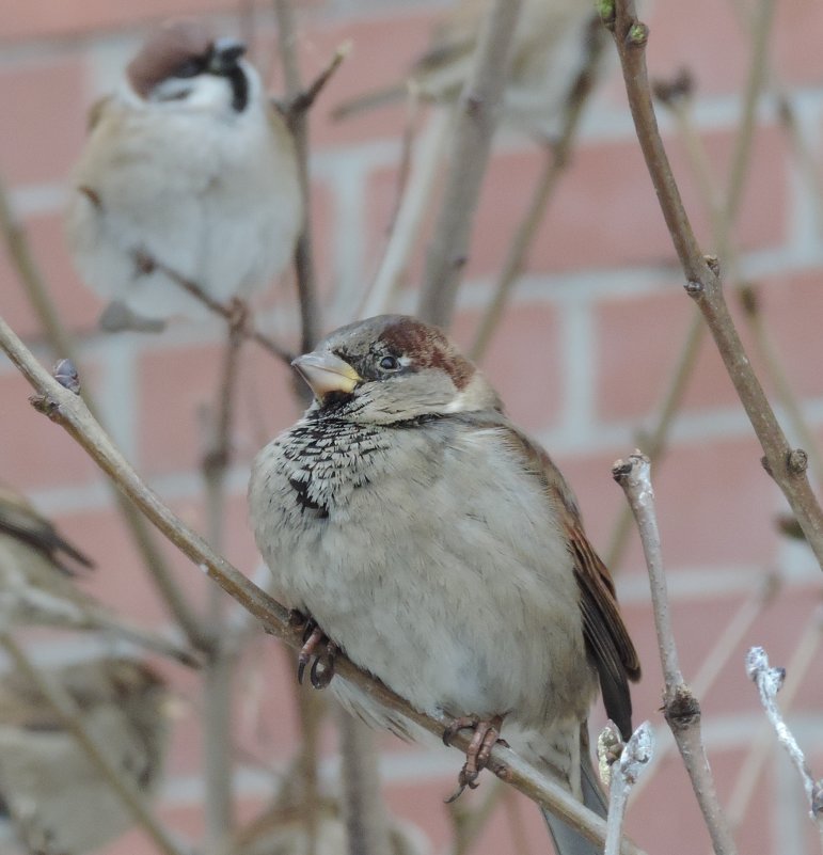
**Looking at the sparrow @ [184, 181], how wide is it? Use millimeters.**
60

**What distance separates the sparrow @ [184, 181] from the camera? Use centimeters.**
61.4

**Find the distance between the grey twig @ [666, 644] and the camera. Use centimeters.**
35.6

